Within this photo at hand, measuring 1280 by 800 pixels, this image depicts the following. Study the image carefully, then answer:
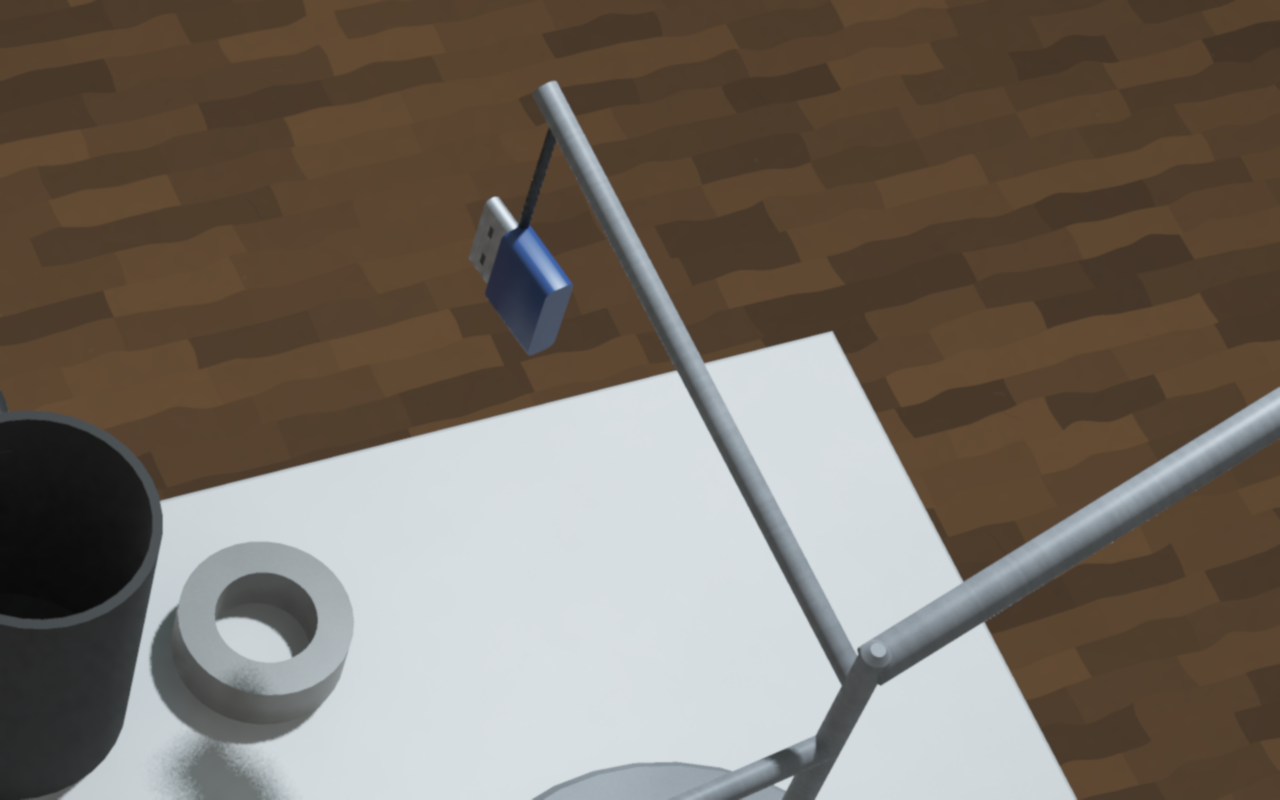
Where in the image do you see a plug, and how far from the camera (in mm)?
[520, 278], 1018 mm

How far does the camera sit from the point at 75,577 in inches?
44.50

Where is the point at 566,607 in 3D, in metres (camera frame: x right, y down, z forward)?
(-0.024, 0.067, 1.191)

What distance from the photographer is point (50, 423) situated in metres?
1.067

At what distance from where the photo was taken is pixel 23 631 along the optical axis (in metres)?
1.029

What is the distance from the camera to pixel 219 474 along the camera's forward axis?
2.205 meters

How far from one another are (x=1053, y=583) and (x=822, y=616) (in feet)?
4.435

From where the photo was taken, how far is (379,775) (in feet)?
3.750

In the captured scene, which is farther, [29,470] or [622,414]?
[622,414]

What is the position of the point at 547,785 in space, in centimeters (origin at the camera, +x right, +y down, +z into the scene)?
(-2.9, 12.0, 115.4)

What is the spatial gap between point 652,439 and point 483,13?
1244mm

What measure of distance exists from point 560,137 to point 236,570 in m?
0.237

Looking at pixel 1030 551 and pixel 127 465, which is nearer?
pixel 1030 551

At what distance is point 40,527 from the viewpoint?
1.114 metres

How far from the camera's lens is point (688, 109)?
243.6 cm

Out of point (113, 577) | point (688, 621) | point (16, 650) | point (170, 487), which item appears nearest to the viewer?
point (16, 650)

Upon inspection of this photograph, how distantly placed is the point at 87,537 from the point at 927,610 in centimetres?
28.9

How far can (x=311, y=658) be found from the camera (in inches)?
44.83
